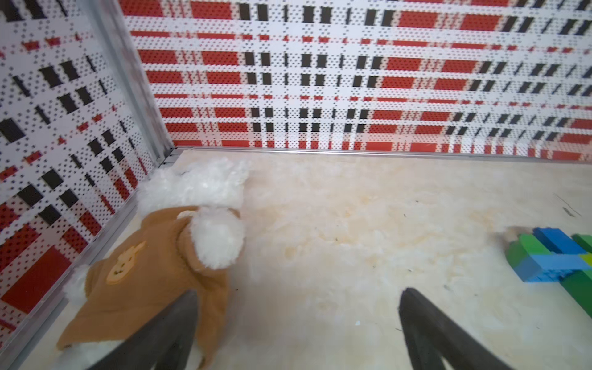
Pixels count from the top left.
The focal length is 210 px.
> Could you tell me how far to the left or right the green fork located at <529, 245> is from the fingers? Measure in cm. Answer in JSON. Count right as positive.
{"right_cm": 30.1}
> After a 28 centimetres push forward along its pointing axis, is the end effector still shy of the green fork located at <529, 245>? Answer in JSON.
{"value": false}
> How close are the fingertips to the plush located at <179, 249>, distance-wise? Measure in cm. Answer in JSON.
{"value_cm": 11.8}
